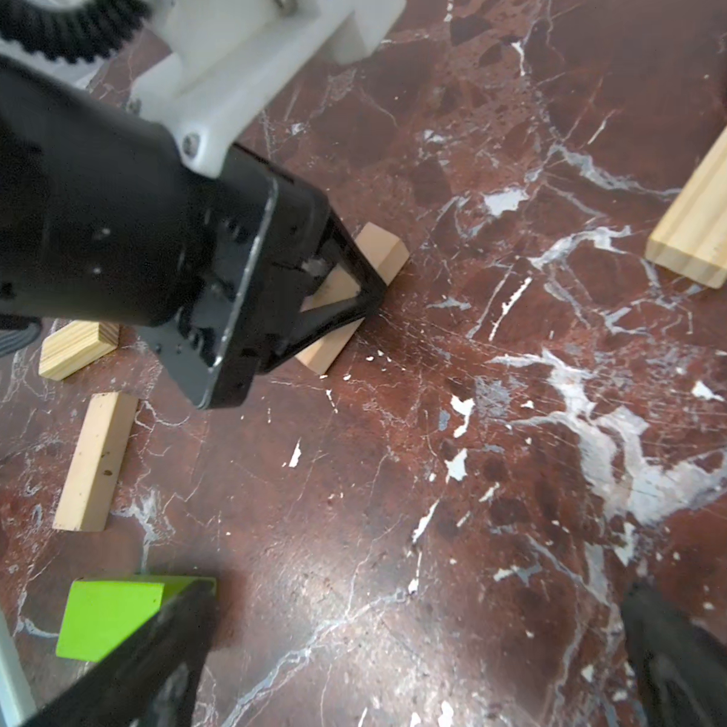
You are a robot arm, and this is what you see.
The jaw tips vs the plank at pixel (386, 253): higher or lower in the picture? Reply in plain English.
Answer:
The jaw tips are lower in the picture.
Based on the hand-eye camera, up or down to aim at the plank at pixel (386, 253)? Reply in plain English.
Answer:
Head up to aim at the plank at pixel (386, 253).
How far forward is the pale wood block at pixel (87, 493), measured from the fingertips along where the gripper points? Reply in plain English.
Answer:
11.8 centimeters in the pointing direction.
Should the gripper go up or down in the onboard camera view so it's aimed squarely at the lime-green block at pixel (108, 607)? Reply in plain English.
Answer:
In the picture, down.
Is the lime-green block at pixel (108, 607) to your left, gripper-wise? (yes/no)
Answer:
yes
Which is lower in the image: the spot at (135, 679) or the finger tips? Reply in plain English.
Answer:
In the image, the spot at (135, 679) appears lower than the finger tips.
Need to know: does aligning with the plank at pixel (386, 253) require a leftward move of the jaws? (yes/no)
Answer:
yes
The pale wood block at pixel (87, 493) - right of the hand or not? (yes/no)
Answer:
no
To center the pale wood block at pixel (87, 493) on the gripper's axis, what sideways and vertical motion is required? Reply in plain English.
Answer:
The in-plane displacement from the gripper axis to the pale wood block at pixel (87, 493) amounts to 18.3 centimeters left and 7.8 centimeters down.
